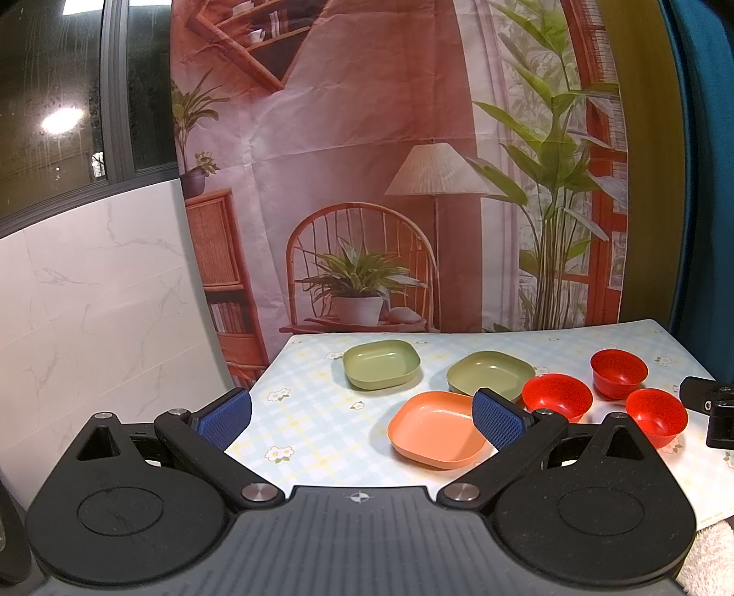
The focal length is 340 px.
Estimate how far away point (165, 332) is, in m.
1.10
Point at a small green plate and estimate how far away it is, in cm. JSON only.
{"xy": [388, 363], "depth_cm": 70.4}
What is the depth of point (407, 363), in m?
0.69
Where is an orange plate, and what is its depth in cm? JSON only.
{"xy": [434, 431], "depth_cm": 50.2}
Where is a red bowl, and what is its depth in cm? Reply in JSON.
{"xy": [564, 394], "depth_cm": 48.1}
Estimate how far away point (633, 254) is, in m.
0.66
